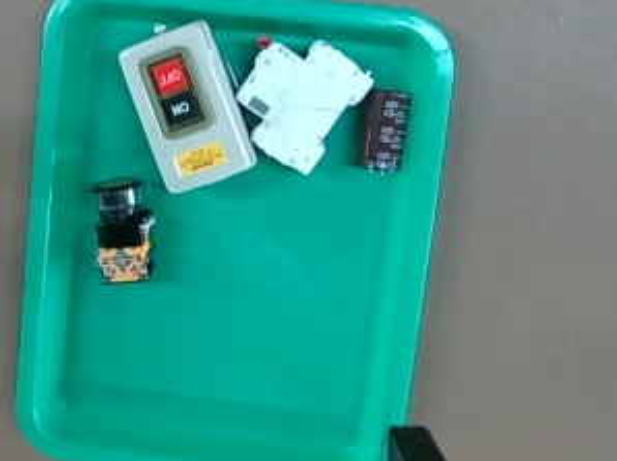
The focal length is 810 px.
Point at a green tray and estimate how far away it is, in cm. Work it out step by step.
Location: (251, 371)
Edge pixels: (29, 221), (426, 262)
Span in the image = √((426 − 29)² + (262 − 221)²) = 399 px
True span ≈ 26.1 cm
Depth = focal length × true span / span in the image = 810 × 26.1 / 399 = 53.0 cm
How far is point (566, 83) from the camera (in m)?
0.511
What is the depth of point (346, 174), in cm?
53.4
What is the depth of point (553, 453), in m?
0.541
